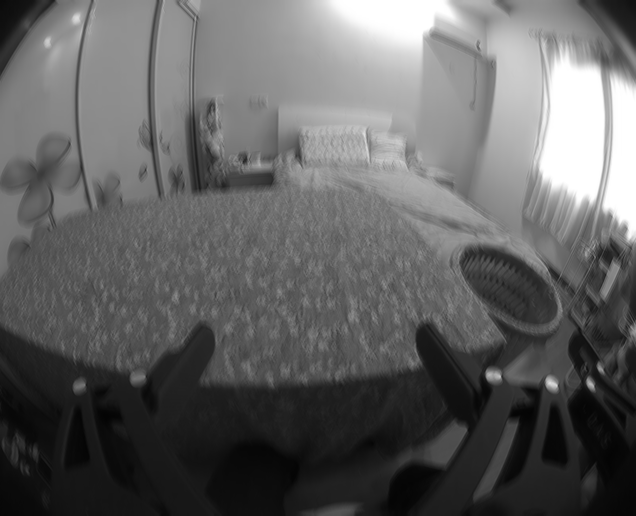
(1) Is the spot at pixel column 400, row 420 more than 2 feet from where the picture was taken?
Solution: no
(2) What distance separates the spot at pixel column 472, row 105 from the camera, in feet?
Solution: approx. 7.1 feet
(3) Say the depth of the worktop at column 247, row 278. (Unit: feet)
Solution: approx. 1.1 feet
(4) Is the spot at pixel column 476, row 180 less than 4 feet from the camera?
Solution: no
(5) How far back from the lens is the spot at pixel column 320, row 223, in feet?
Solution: approx. 1.6 feet
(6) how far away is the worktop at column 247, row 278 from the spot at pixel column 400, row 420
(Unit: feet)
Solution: approx. 1.2 feet
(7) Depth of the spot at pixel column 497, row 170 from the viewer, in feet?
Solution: approx. 7.5 feet
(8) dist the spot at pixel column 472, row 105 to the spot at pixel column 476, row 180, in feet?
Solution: approx. 3.4 feet
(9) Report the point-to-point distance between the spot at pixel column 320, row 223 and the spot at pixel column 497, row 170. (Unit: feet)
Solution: approx. 10.0 feet
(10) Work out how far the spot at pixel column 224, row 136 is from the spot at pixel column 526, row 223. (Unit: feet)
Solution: approx. 11.1 feet
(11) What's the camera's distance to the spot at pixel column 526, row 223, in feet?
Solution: approx. 6.4 feet
